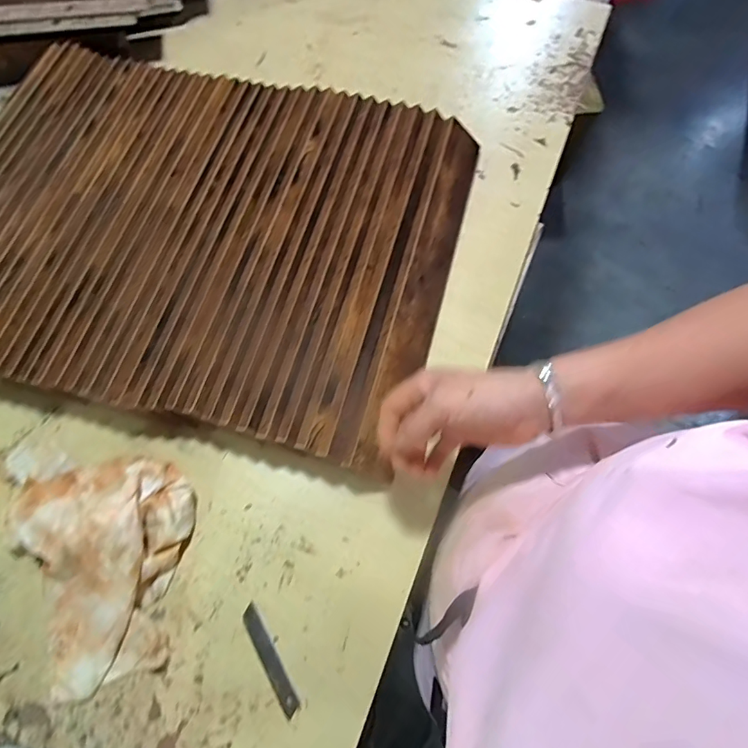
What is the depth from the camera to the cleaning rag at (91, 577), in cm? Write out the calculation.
Edges: (87, 465), (87, 699)
Physical size across the view ≈ 22.2 cm
Size in pixels = 699 - 465 = 234 px
Focal length ≈ 460 px
Depth = focal length · physical size / size in pixels = 460 · 22.2 / 234 = 43.6 cm
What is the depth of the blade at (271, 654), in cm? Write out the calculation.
Edges: (246, 607), (295, 715)
Physical size across the view ≈ 11.1 cm
Size in pixels = √((295 - 246)² + (715 - 607)²) = 119 px
Depth = focal length · physical size / size in pixels = 460 · 11.1 / 119 = 42.9 cm
